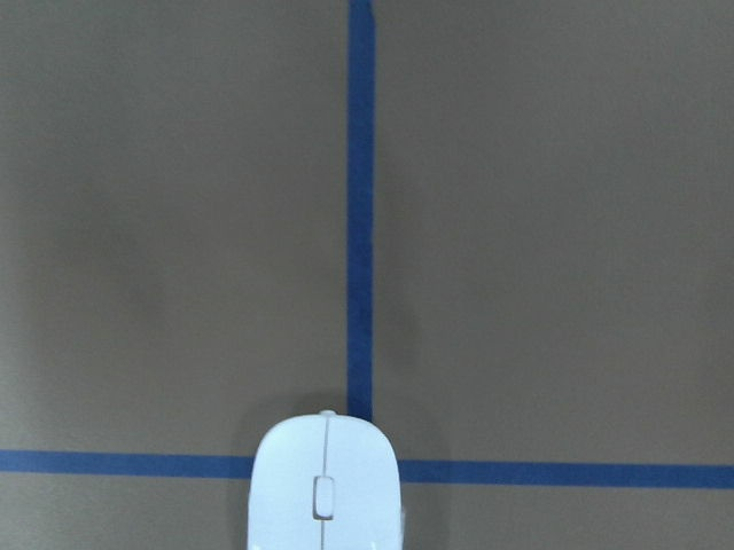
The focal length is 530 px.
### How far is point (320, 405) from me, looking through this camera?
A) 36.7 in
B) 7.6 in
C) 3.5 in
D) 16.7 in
B) 7.6 in

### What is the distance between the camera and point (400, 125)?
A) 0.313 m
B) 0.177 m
B) 0.177 m

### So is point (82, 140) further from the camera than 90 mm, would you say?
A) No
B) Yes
B) Yes

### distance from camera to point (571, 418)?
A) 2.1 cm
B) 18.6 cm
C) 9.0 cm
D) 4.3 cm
B) 18.6 cm

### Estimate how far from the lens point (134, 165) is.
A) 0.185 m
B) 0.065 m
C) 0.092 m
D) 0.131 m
A) 0.185 m

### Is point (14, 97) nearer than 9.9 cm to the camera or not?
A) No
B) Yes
A) No

